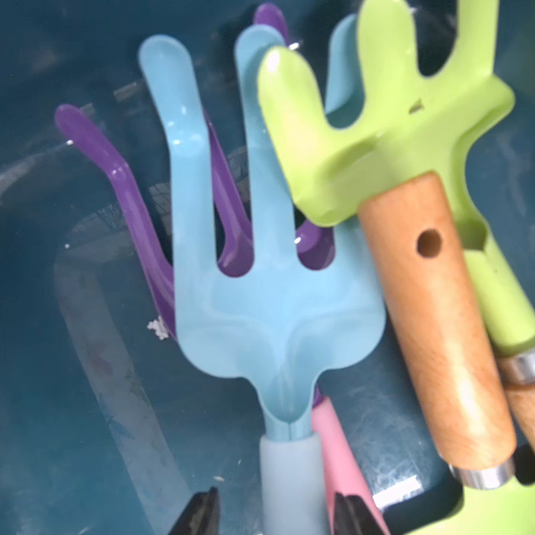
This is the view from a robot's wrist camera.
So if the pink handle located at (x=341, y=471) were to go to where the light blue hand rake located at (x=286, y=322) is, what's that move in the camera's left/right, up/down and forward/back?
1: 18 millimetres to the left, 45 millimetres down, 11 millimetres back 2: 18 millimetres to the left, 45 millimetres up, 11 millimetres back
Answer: 2
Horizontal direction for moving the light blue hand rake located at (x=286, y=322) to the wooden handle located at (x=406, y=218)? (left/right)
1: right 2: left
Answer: 1
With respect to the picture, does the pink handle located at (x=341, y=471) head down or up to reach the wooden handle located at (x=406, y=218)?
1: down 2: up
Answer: 2
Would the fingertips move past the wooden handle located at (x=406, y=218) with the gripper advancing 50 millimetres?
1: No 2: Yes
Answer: 2
